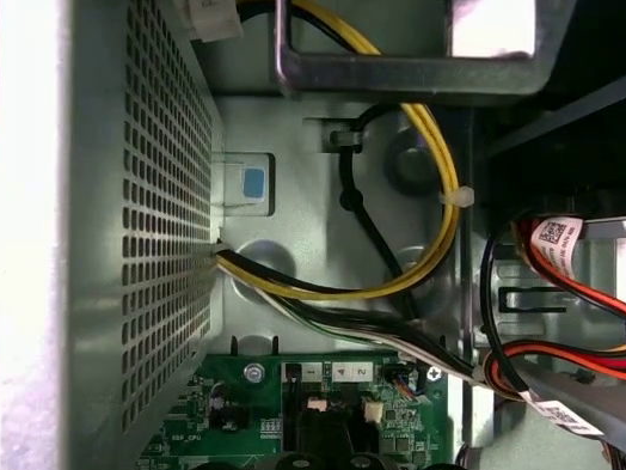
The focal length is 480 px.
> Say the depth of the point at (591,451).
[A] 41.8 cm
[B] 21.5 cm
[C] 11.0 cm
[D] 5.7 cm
[B] 21.5 cm
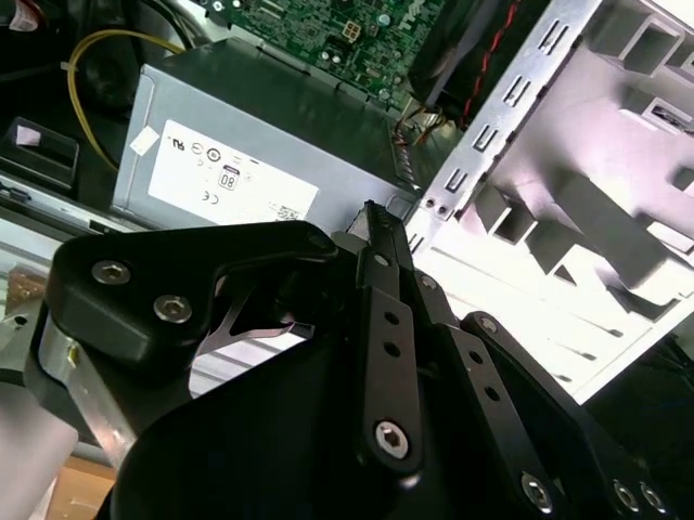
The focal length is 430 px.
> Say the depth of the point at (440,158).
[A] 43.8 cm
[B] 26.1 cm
[B] 26.1 cm
